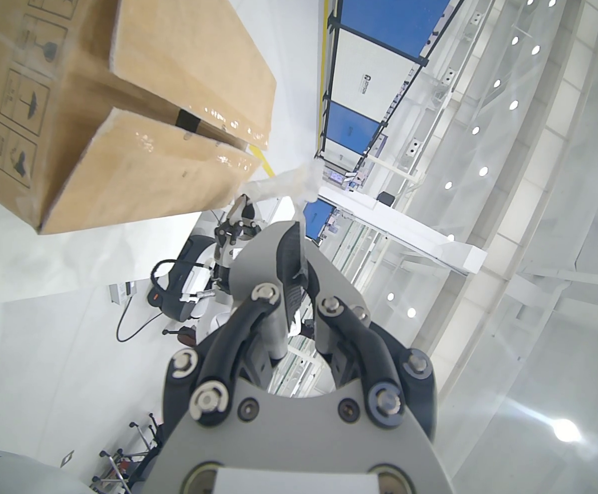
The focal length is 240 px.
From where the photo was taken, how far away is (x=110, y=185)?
0.602 ft

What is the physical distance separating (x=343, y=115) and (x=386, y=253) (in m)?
4.888

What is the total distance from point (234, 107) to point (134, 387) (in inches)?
130.48

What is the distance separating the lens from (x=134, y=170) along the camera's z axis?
194 mm

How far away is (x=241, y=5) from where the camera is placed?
121.5 cm

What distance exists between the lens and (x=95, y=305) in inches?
55.58

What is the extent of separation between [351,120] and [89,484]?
612.7 centimetres

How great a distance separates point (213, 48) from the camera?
21.0cm

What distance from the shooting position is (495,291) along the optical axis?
5301 mm

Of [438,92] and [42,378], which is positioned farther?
[438,92]

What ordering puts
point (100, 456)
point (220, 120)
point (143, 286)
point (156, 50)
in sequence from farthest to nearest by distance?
point (100, 456) > point (143, 286) > point (220, 120) > point (156, 50)

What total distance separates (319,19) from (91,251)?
2.966 metres

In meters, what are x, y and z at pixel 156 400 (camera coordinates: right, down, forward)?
(-2.091, 2.250, 3.415)

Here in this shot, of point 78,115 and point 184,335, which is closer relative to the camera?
point 78,115

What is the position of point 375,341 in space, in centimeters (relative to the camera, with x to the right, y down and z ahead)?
(2.5, 3.0, 7.6)

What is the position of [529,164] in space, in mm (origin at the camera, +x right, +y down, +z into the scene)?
(5095, -1824, 4898)

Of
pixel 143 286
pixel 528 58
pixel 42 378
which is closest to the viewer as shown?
pixel 42 378

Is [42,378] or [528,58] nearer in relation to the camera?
[42,378]

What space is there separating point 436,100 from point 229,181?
728.4cm

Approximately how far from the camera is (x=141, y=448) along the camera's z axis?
3.541m

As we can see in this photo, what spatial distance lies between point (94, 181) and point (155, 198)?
0.262 ft

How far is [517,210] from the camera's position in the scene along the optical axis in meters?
5.062

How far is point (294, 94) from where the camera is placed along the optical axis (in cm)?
265.9
